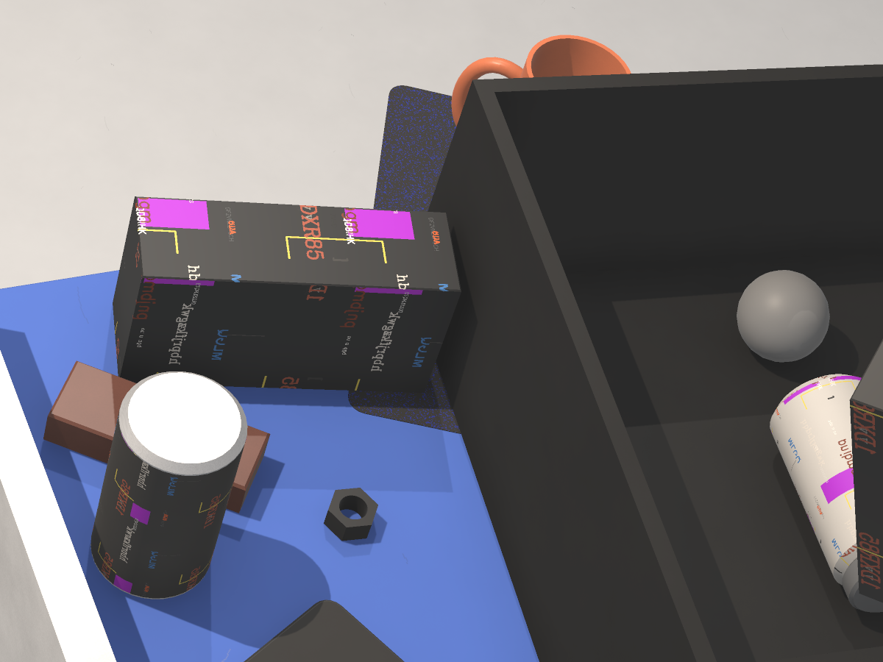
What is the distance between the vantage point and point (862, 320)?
5.276 ft

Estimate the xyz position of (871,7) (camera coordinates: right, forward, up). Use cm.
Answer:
(48.1, 282.2, 36.2)

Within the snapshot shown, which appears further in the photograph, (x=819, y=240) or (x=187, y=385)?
(x=819, y=240)

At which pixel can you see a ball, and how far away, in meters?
(783, 315), 1.527 meters

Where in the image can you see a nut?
(354, 504)

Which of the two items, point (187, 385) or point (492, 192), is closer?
point (187, 385)

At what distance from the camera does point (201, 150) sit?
2444mm

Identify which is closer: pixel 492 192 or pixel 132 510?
pixel 132 510

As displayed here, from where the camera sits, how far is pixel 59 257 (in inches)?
91.25

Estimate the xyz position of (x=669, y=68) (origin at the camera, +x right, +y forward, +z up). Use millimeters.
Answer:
(243, 2679, 279)

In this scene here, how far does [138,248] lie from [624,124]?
0.296 metres

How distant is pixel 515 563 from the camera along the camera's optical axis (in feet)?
4.627

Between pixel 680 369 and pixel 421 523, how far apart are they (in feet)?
0.700

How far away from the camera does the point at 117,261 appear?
7.646 feet

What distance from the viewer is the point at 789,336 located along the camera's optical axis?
152.9cm

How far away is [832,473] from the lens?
1448mm

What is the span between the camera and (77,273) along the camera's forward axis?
7.580 ft

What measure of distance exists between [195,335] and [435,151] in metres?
0.270

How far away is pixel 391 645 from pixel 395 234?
23.5cm
